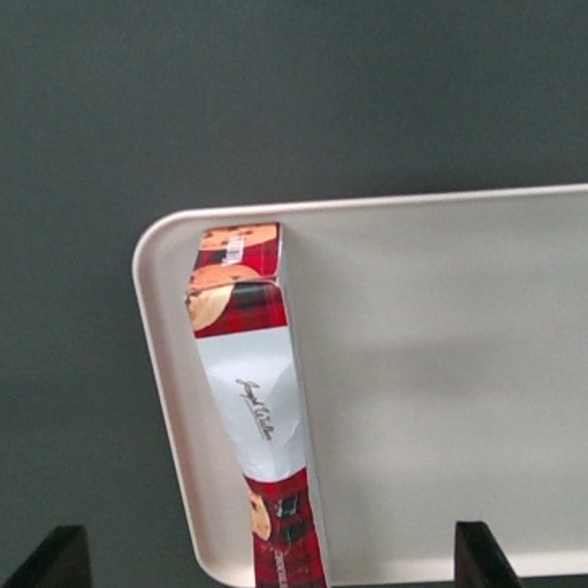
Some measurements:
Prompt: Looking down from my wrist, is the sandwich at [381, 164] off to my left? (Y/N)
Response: I'd need a view that shows the sandwich, and this one doesn't.

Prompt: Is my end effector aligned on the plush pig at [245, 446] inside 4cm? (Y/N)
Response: The camera can't see the plush pig from here.

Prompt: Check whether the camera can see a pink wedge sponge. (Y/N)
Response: N.

Prompt: Distance between end-effector fingertips and the red cookie box at [260, 432]? Round it.
Response: roughly 11cm

